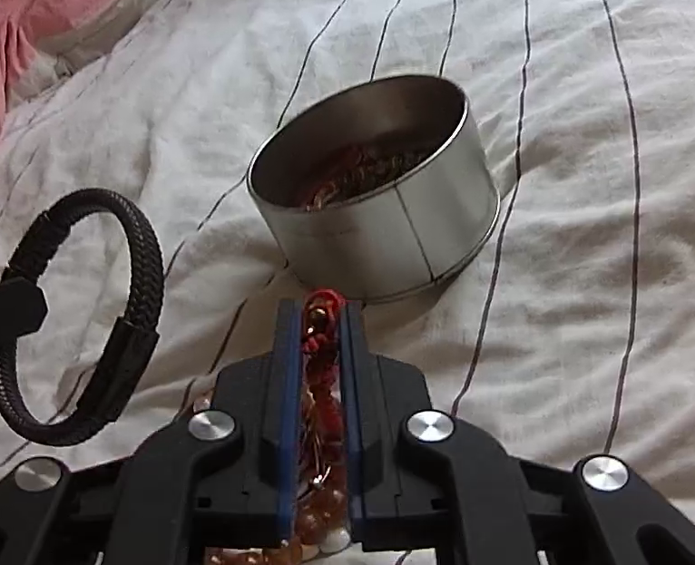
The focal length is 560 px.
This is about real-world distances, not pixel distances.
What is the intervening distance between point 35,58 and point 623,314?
65.3cm

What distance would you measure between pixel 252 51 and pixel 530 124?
0.877ft

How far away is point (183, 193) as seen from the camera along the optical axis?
304 millimetres

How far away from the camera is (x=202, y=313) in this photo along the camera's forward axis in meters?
0.246

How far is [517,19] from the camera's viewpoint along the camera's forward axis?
1.065 feet

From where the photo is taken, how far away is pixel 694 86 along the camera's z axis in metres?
0.216

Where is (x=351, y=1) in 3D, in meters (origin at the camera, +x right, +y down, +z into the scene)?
(0.005, -0.248, 0.452)

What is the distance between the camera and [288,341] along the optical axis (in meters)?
0.105

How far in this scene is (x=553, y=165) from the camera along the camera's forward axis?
228 millimetres

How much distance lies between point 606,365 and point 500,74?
0.187m

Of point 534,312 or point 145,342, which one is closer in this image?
point 145,342

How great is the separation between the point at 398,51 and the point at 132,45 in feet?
1.238

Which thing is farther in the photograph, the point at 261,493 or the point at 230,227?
the point at 230,227

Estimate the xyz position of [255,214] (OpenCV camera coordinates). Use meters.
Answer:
(-0.047, -0.034, 0.280)

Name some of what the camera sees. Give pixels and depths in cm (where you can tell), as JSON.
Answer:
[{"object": "tin", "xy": [391, 228], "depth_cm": 19.6}, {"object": "red cord bracelet", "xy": [316, 346]}]

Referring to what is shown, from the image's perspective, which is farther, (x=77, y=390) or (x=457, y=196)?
(x=77, y=390)

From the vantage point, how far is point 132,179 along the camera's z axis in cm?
32.9

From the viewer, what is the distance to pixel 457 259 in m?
0.214
